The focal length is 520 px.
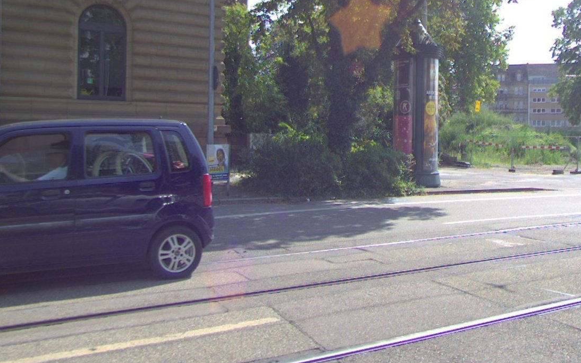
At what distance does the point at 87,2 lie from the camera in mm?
17166

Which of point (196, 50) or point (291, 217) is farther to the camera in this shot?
point (196, 50)

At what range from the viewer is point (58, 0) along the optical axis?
53.9ft

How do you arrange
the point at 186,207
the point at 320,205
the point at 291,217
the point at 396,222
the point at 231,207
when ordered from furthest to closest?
1. the point at 320,205
2. the point at 291,217
3. the point at 396,222
4. the point at 231,207
5. the point at 186,207

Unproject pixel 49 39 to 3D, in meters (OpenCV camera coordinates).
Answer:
(-7.48, -4.28, 16.41)

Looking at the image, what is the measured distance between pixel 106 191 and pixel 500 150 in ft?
144

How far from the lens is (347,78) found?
14769mm

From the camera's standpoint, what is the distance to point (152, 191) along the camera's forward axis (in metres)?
5.46

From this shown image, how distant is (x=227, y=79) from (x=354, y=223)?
15362mm

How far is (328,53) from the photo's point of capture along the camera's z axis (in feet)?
48.8

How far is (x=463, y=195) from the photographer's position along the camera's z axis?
13202 mm

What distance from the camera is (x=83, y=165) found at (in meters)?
5.48

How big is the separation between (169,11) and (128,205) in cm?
1403

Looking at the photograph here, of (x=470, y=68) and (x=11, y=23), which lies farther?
(x=470, y=68)

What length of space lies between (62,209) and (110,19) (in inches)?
552

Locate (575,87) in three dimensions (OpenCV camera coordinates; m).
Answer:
(33.58, -10.54, 59.39)

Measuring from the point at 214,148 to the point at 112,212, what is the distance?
48.8 inches

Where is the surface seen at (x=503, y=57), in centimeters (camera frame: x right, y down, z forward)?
(1575, -876, 3736)

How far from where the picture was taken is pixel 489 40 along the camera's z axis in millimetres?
34635

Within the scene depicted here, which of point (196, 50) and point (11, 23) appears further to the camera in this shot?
point (196, 50)

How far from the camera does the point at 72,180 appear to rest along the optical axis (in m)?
5.17

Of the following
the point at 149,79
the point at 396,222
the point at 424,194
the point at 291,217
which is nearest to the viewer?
the point at 396,222

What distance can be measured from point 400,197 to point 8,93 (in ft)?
39.5
